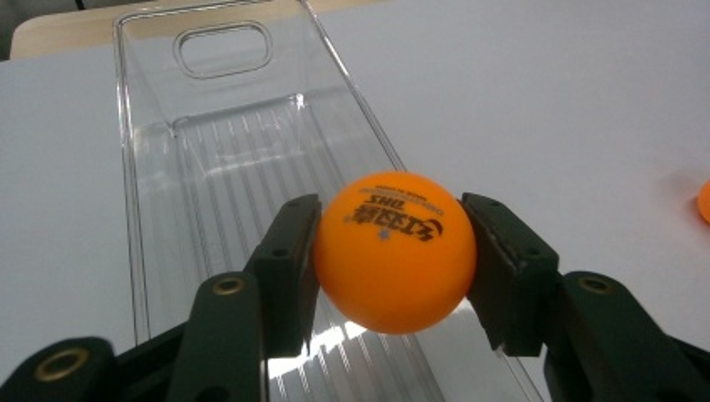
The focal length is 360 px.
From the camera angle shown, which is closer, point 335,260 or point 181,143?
point 335,260

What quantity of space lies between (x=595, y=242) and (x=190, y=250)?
0.23 metres

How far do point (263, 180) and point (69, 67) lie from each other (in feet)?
0.60

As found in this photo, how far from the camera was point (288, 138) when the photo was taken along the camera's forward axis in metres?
0.24

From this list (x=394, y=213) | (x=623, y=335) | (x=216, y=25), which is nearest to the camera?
(x=623, y=335)

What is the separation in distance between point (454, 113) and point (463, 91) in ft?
0.09

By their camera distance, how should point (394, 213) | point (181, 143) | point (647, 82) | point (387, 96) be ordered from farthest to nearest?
point (647, 82)
point (387, 96)
point (181, 143)
point (394, 213)

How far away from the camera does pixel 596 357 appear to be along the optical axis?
1.85 inches

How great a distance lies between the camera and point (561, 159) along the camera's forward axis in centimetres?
24.4

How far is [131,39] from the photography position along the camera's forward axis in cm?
19.0

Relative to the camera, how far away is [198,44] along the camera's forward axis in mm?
282

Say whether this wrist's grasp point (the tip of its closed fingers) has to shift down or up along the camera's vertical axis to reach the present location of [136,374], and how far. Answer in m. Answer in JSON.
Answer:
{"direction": "down", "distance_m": 0.022}

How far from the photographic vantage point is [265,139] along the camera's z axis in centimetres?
23.9

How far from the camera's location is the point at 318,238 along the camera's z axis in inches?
3.06

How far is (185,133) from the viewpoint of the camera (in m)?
0.24

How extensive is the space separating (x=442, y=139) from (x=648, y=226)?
135 mm

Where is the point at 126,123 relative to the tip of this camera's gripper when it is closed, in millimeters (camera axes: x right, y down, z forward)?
(-101, -37, 31)

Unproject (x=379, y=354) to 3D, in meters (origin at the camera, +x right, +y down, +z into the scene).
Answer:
(0.012, 0.072, 0.170)

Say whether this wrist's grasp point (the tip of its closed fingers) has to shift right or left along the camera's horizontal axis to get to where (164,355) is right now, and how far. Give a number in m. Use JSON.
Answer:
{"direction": "left", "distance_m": 0.043}

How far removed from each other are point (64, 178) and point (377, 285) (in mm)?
231

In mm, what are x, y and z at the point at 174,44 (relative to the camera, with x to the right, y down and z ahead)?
(-103, -90, 207)

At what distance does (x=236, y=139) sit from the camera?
23.7cm

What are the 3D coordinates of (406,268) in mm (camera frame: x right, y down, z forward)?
(10, 13, 68)

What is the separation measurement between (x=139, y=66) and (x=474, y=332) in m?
0.23

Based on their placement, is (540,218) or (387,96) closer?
(540,218)

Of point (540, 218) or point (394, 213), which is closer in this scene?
point (394, 213)

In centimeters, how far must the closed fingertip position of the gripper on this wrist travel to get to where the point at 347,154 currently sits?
12.8
